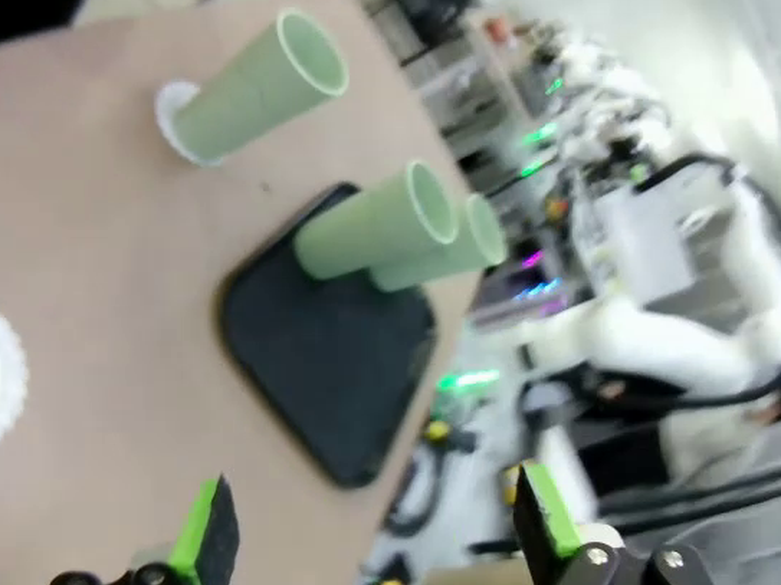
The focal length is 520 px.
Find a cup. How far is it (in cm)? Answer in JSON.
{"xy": [403, 216], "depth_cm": 47.4}
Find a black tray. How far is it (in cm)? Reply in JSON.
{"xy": [335, 351], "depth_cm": 57.3}
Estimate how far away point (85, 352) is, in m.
0.354
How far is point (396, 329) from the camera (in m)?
0.679
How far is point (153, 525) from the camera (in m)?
0.354
